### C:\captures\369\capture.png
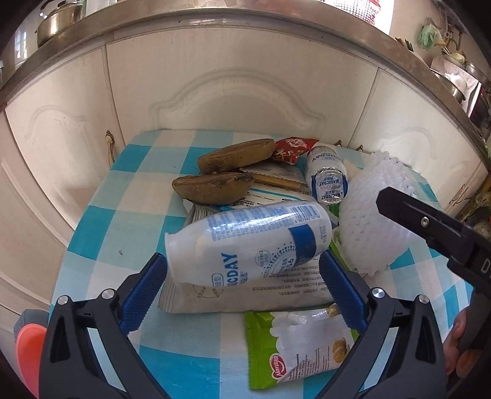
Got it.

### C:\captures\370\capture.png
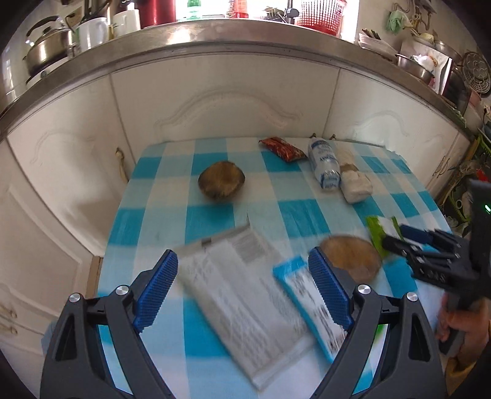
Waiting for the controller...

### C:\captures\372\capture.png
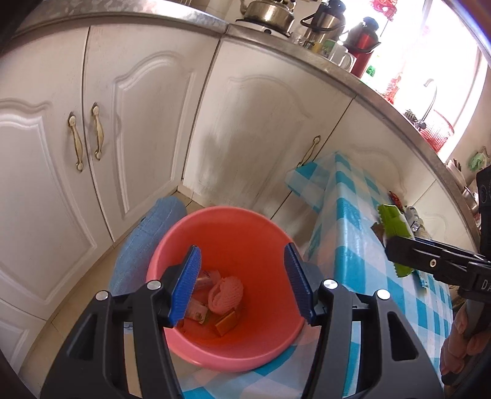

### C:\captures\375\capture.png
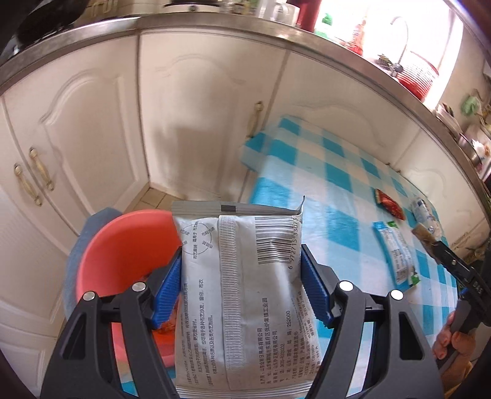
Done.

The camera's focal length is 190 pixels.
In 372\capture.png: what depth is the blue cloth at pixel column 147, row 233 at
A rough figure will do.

24 cm

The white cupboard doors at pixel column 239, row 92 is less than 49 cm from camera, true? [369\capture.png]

yes

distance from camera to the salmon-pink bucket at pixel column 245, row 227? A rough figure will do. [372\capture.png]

31 cm

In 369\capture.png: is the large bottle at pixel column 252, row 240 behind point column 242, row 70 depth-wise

no

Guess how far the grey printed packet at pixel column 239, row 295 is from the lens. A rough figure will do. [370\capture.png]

14 cm

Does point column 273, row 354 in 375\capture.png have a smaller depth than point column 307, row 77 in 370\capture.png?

yes

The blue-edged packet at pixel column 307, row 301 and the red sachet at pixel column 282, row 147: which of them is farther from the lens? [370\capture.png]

the red sachet

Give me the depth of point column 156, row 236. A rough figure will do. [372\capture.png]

25 cm

